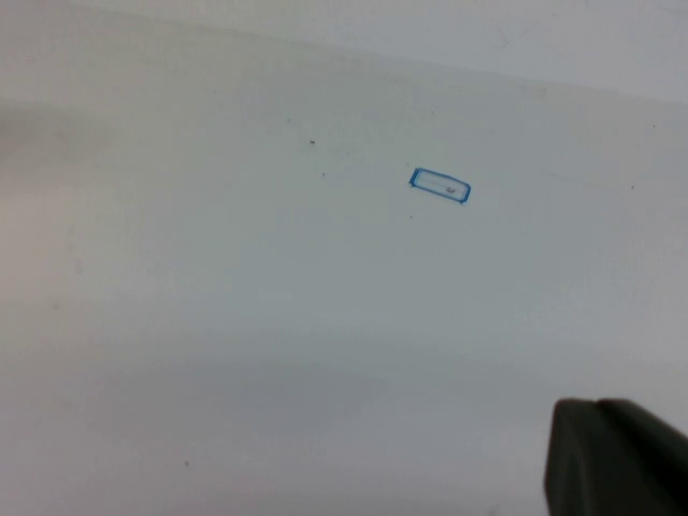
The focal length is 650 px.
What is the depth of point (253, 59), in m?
0.485
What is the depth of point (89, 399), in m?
0.263
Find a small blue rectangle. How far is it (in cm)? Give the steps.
Pixel: (443, 185)
Edge pixels: (412, 175), (468, 194)
Apparent span = √((468 − 412)² + (194 − 175)²) = 59 px
Real span ≈ 3.8 cm
Distance = focal length × real span / apparent span = 650 × 3.8 / 59 = 41.9 cm
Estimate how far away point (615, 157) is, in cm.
48.5
